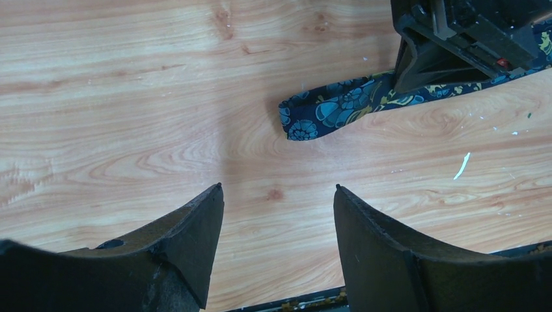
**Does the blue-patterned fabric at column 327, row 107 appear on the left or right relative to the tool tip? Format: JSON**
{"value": "right"}

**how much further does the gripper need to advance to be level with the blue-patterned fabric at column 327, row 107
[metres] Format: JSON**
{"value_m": 0.113}

